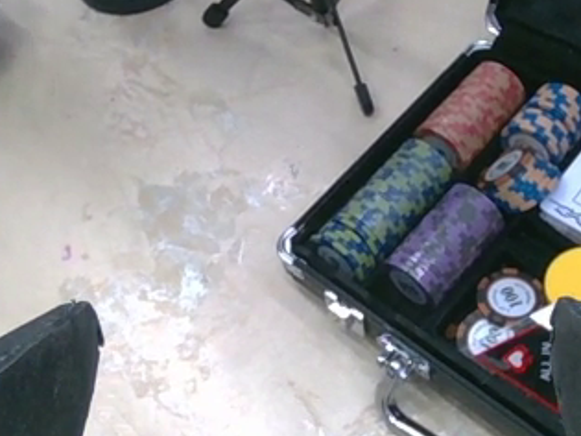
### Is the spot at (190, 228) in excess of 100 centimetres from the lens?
no

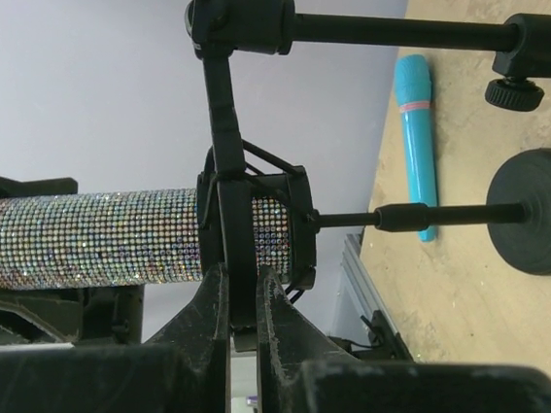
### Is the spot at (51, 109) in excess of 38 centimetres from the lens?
yes

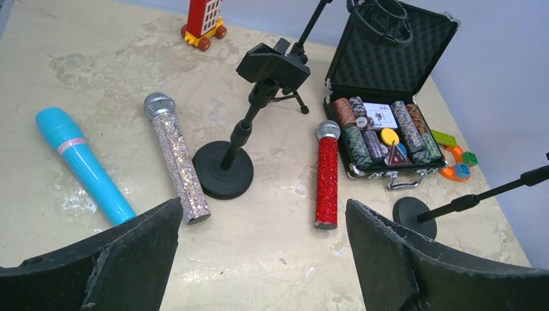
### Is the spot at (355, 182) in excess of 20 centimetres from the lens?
yes

